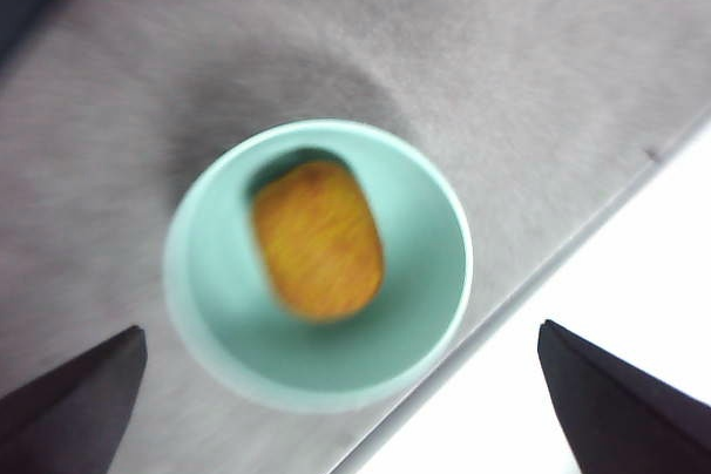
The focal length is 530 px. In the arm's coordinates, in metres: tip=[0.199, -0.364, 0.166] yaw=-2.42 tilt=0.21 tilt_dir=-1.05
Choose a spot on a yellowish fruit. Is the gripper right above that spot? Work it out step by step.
Yellowish fruit: at (317, 239)
Going straight down, the gripper lands at: (336, 242)
Gap right in the image ≈ -0.008 m
Gap up in the image ≈ 0.002 m
Image right, in the arm's axes = (cos(yaw), sin(yaw)) = (cos(-2.42), sin(-2.42)) = (-0.751, -0.661)
Image up, in the arm's axes = (-sin(yaw), cos(yaw)) = (0.661, -0.751)
Move = gap right · image right + gap up · image up = -0.008 · (-0.751, -0.661) + 0.002 · (0.661, -0.751) = (0.007, 0.004) m
New position = tip + move = (0.199, -0.364) + (0.007, 0.004) = (0.206, -0.360) m
Length of the move = √(0.007² + 0.004²) = 0.008 m
Lined up (within 0.02 m)? 0.008 < 0.02, so yes
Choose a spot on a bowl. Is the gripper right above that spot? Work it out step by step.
Bowl: at (431, 313)
Going straight down, the gripper lands at: (336, 242)
Gap right in the image ≈ 0.042 m
Gap up in the image ≈ -0.033 m
Image right, in the arm's axes = (cos(yaw), sin(yaw)) = (cos(-2.42), sin(-2.42)) = (-0.751, -0.661)
Image up, in the arm's axes = (-sin(yaw), cos(yaw)) = (0.661, -0.751)
Move = gap right · image right + gap up · image up = 0.042 · (-0.751, -0.661) + (-0.033) · (0.661, -0.751) = (-0.053, -0.003) m
New position = tip + move = (0.199, -0.364) + (-0.053, -0.003) = (0.146, -0.367) m
Length of the move = √((-0.053)² + (-0.003)²) = 0.053 m
Lined up (within 0.02 m)? 0.053 ≥ 0.02, so no
